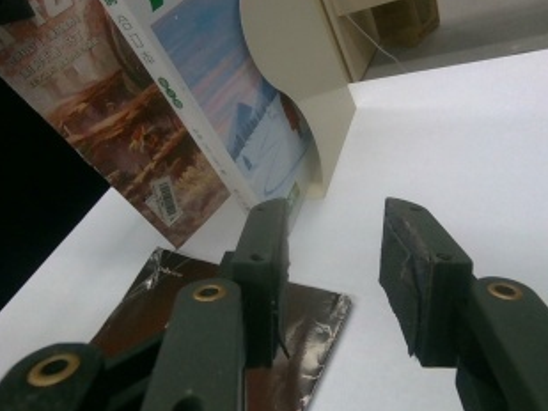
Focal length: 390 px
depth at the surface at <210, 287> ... 7.3cm
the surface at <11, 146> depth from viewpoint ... 114.5cm
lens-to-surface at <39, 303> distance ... 42.9cm
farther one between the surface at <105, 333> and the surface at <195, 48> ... the surface at <105, 333>
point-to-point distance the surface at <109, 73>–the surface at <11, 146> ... 103.6cm
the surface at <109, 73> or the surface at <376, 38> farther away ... the surface at <376, 38>
